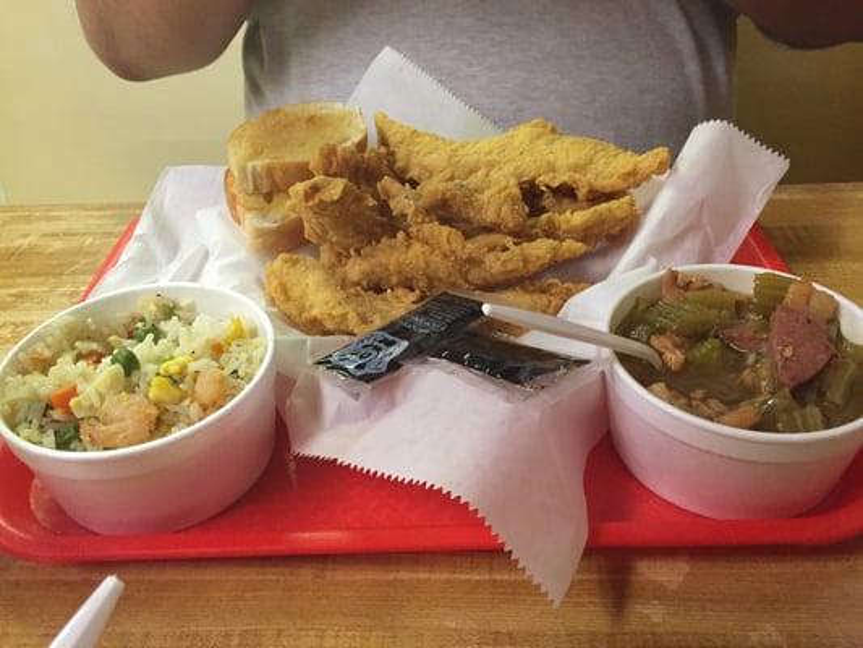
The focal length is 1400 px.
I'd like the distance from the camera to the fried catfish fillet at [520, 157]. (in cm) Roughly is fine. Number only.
79
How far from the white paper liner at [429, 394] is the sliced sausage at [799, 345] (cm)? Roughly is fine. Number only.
16
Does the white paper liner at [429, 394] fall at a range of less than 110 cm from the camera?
yes
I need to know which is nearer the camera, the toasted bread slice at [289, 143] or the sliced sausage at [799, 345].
sliced sausage
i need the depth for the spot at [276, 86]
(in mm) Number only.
938
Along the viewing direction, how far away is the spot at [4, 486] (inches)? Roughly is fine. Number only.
25
